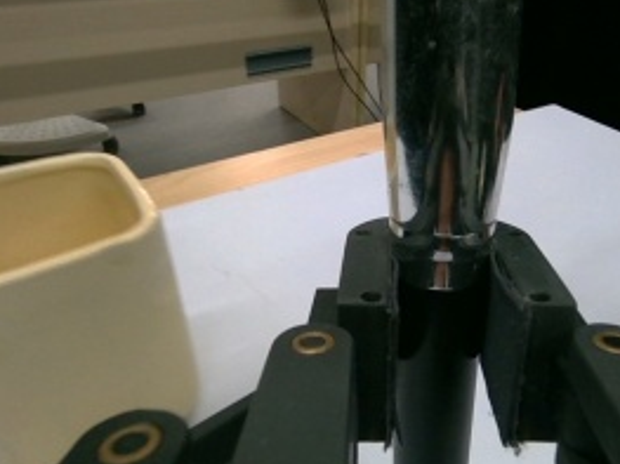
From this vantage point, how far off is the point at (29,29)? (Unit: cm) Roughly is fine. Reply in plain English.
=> In camera coordinates, the point at (29,29) has a depth of 123 centimeters.
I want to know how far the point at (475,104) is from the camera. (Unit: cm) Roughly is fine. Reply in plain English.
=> The distance from the camera to the point at (475,104) is 7 centimeters.
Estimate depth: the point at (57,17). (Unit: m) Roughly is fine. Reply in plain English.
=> Relative to the camera, the point at (57,17) sits at a depth of 1.24 meters.
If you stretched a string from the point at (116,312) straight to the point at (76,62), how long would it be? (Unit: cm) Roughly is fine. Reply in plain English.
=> The actual distance between the point at (116,312) and the point at (76,62) is close to 129 centimeters.
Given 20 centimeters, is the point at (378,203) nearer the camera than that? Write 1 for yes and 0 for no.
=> 0
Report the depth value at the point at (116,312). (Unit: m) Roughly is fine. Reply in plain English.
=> Relative to the camera, the point at (116,312) sits at a depth of 0.20 meters.
